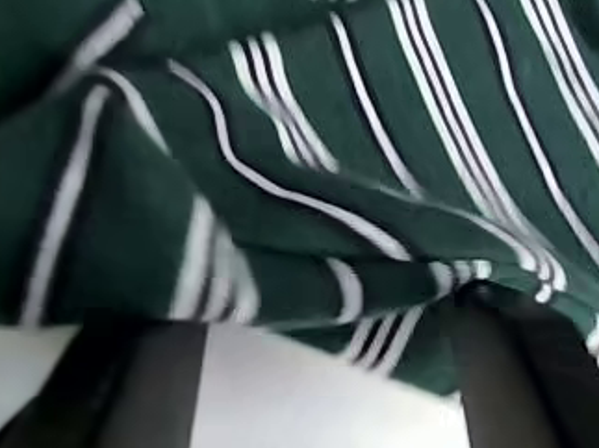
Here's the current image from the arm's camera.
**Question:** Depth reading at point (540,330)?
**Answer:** 2.8in

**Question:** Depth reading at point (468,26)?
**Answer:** 5.1in

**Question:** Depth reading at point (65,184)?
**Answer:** 3.1in

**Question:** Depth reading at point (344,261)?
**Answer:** 3.6in

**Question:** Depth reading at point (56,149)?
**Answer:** 3.2in

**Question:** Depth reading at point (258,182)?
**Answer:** 3.7in

